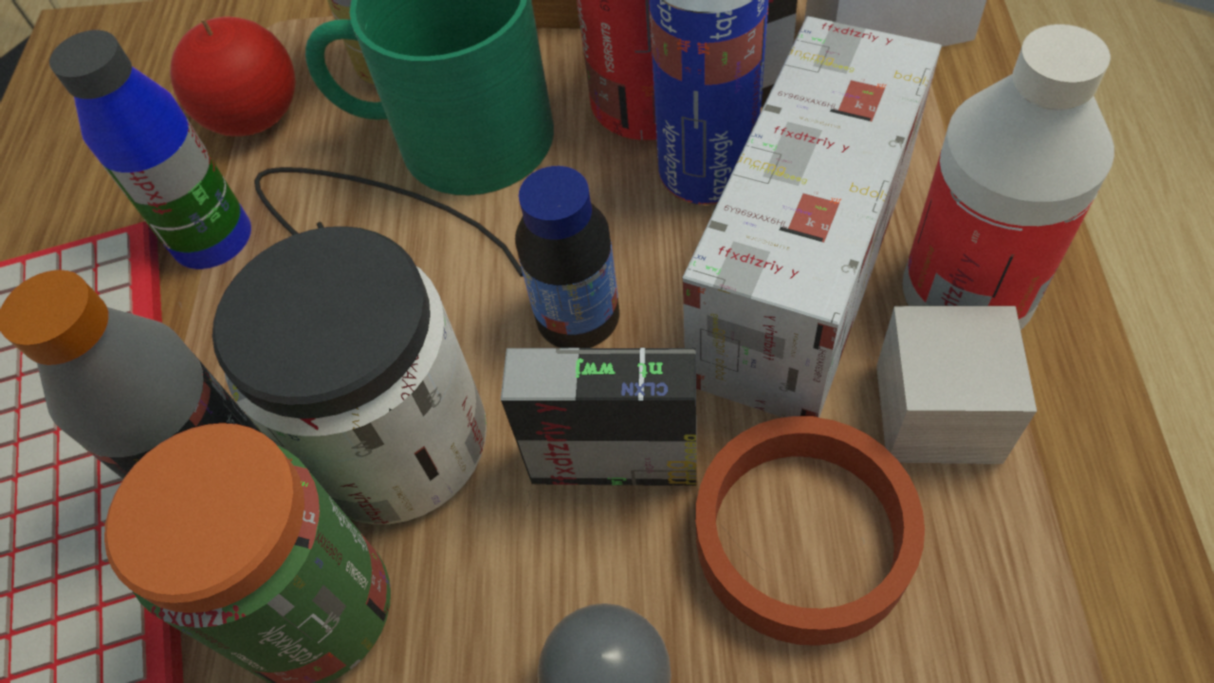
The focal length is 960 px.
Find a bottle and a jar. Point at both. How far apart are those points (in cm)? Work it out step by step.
Bottle: at (566, 259), depth ≈ 41.5 cm
Jar: at (353, 371), depth ≈ 34.2 cm
Difference in the image plane ≈ 8.6 cm
Depth difference = 41.5 - 34.2 = 7.3 cm
Total distance = √(difference in the image plane² + depth difference²) = √(8.6² + 7.3²) = 11.3 cm
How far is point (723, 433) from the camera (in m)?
0.443
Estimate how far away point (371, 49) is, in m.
0.460
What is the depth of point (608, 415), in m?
0.375
